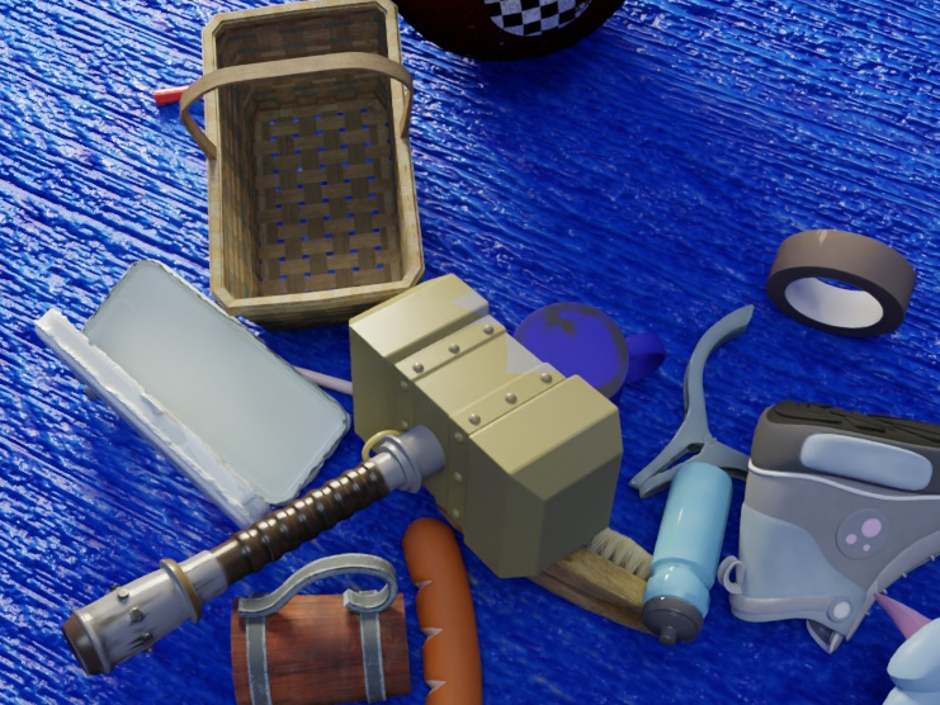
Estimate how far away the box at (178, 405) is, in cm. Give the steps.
Edges: (108, 296), (307, 483)
Physical size parallel to the image plane ≈ 18.9 cm
Size in pixels = sqrt((307 - 108)^2 + (483 - 296)^2) = 273 px
Focal length ≈ 1160 px
Depth = focal length * physical size / size in pixels = 1160 * 18.9 / 273 = 80.3 cm
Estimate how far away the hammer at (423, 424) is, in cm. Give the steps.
Edges: (470, 286), (95, 675)
Physical size parallel to the image plane ≈ 32.3 cm
Size in pixels = sqrt((470 - 95)^2 + (675 - 286)^2) = 540 px
Depth = focal length * physical size / size in pixels = 1160 * 32.3 / 540 = 69.4 cm
